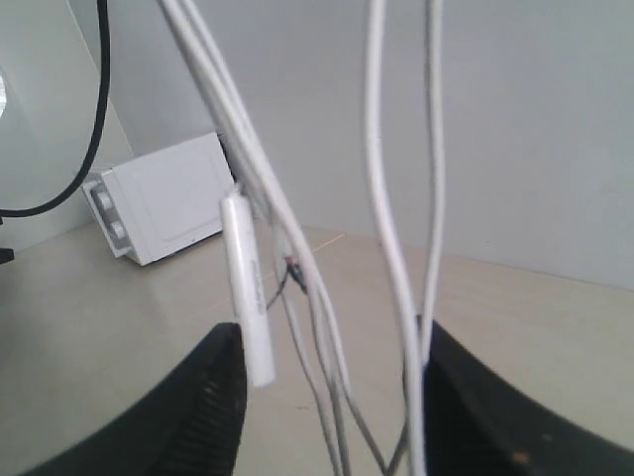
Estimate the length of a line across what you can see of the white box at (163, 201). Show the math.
Physical size ≈ 24.4 cm
Opposite edges: (147, 155), (181, 249)
Apparent size = sqrt((181 - 147)^2 + (249 - 155)^2) = 100 px
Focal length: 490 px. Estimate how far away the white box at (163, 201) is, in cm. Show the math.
Distance = focal length * physical size / apparent size = 490 * 24.4 / 100 = 119.6 cm
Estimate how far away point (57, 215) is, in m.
1.798
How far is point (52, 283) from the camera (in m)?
1.270
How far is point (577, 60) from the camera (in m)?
0.502
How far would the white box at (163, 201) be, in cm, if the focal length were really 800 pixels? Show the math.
Distance = focal length * physical size / apparent size = 800 * 24.4 / 100 = 195.2 cm
